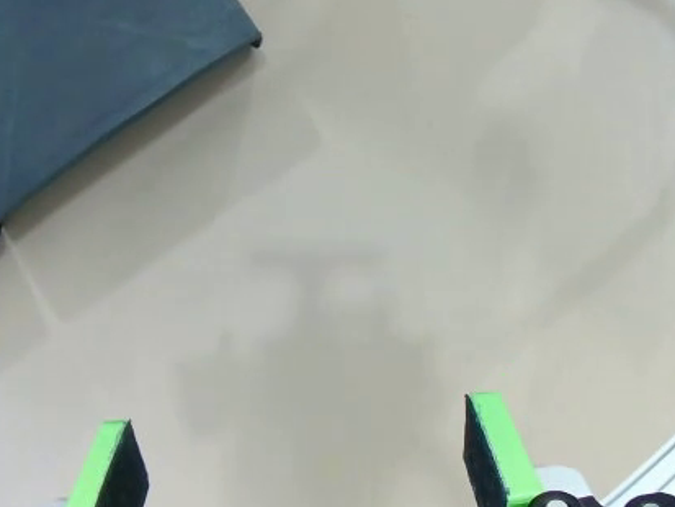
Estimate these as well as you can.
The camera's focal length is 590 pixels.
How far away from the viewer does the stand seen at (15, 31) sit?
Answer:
approximately 304 millimetres
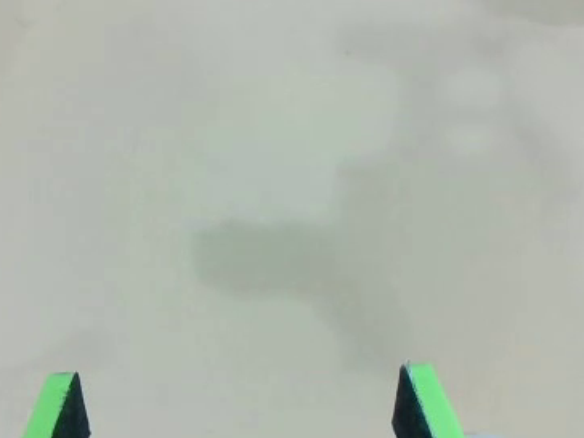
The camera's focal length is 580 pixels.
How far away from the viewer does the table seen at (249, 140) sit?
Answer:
approximately 286 millimetres
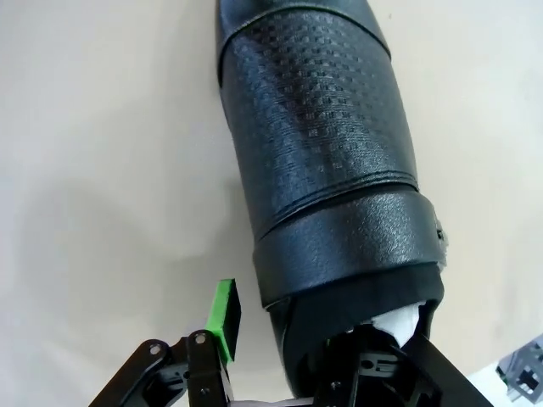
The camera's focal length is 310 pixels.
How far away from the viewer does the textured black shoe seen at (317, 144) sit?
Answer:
approximately 97 millimetres
